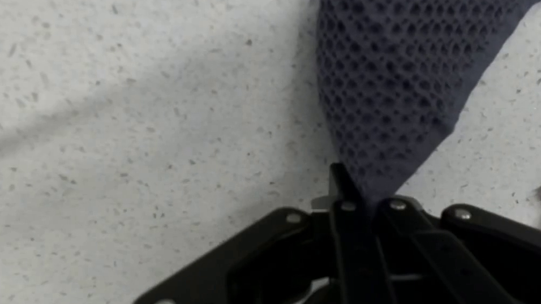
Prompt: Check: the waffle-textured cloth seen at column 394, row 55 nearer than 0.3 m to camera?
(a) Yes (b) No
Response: (a)

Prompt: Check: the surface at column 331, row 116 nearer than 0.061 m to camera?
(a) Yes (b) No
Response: (b)

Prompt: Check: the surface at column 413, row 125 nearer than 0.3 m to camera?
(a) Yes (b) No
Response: (a)

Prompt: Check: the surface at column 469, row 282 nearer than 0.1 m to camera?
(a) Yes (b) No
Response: (a)

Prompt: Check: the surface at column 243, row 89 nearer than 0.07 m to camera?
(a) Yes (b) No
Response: (b)

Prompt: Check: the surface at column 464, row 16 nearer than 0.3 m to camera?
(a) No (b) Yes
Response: (b)

